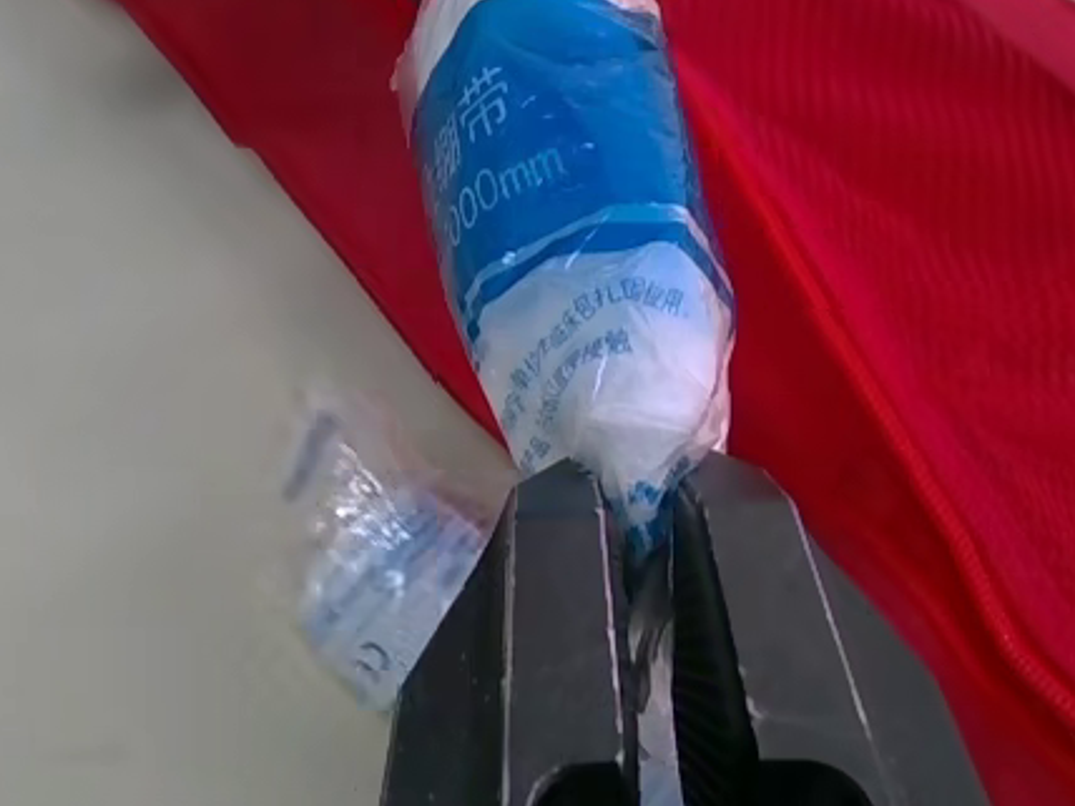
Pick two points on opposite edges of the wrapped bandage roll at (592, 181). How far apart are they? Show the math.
Actual size ~ 3.2 cm
Edges: (430, 224), (693, 156)
Apparent size = sqrt((693 - 430)**2 + (224 - 156)**2) = 272 px
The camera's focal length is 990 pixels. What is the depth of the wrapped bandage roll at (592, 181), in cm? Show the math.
Depth = focal length * actual size / apparent size = 990 * 3.2 / 272 = 11.6 cm
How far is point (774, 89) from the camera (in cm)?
20.5
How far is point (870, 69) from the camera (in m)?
0.210
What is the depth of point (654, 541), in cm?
8.8
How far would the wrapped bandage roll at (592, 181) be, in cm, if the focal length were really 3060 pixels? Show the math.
Depth = focal length * actual size / apparent size = 3060 * 3.2 / 272 = 36.0 cm
